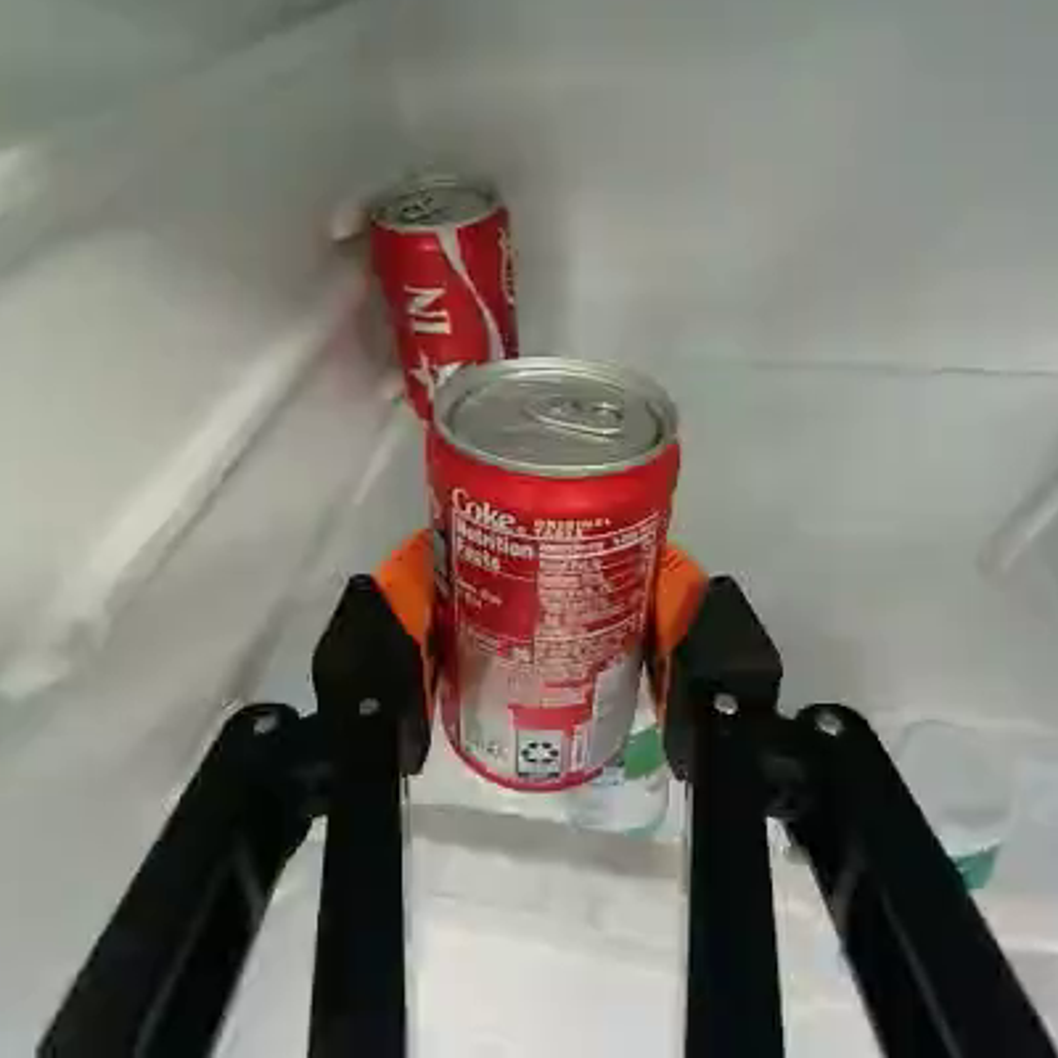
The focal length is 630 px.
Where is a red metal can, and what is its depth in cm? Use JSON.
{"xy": [551, 450], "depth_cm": 13.2}
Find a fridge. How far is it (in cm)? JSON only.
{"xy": [908, 120], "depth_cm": 28.0}
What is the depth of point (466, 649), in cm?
15.2
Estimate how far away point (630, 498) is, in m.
0.13
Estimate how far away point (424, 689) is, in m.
0.14
